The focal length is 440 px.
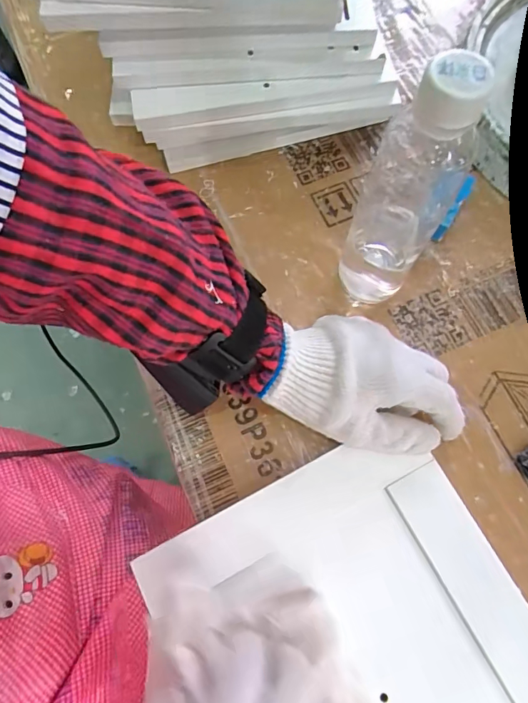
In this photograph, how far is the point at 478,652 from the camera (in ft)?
0.914

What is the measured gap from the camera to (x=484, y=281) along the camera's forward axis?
1.206ft

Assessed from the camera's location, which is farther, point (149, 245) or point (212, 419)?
point (212, 419)

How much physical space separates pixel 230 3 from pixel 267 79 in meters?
0.056

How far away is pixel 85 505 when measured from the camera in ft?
1.222

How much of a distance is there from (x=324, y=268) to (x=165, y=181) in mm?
165

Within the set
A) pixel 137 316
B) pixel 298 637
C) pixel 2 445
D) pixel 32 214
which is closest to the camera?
pixel 32 214

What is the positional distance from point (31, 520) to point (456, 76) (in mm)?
395

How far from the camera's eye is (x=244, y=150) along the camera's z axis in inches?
16.13

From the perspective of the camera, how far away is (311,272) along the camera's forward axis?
14.77 inches

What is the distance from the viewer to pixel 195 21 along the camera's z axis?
1.061ft

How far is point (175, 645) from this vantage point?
25.7cm

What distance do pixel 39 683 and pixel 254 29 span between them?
486 mm

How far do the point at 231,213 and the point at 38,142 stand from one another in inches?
8.82

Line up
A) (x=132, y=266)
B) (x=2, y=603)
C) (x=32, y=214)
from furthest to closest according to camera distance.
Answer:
(x=2, y=603)
(x=132, y=266)
(x=32, y=214)

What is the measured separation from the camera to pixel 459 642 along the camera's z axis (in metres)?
0.281

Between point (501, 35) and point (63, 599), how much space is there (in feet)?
2.000

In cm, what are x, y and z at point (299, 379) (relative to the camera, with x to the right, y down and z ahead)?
(2.4, 1.9, 29.5)

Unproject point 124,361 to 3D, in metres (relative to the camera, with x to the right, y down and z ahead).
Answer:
(-0.355, 0.026, 1.120)

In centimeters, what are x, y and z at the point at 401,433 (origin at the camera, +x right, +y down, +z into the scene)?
(9.3, 5.5, 29.8)

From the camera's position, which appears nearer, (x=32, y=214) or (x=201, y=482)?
(x=32, y=214)

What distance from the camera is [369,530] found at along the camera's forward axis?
0.301 meters

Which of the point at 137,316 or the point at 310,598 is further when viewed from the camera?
the point at 310,598
